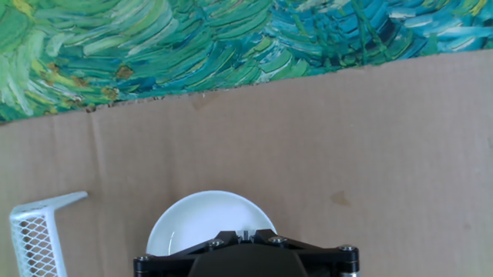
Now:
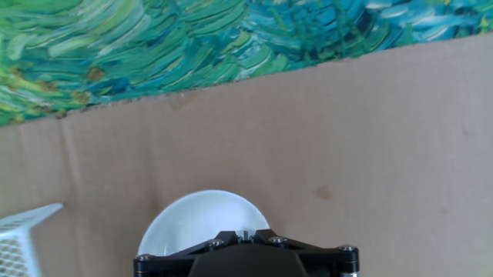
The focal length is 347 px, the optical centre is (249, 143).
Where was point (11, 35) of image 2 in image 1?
[51, 34]
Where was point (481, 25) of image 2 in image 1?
out of view
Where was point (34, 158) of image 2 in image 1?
[64, 147]
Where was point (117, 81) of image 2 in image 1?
[144, 80]
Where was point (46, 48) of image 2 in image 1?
[81, 46]
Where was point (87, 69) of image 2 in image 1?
[117, 67]
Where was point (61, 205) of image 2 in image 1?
[85, 193]
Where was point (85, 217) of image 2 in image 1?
[107, 206]
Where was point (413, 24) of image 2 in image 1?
[438, 34]
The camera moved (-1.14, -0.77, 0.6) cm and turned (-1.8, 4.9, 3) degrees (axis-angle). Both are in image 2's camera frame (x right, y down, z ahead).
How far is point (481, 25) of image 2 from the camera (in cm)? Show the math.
Match in image 1: out of view, so can't triangulate
Depth ≈ 30.8 cm
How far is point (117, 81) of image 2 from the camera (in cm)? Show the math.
Match in image 1: (144, 80)
Lens distortion: small
With the camera's turn undone = (144, 80) rotated by (1.8, -4.9, -3) degrees = (106, 73)
Shift in x = 106 − 117 = -11 px
Pixels from centre = 106 − 249 = -143 px
Depth = (focal length × move right − pixels from centre × move ahead) ÷ shift = (347 × (-1.14) − (-143) × 0.6) ÷ (-11) = (-395.58 − (-85.8)) ÷ (-11) = -309.78 ÷ (-11) = 28.2 cm
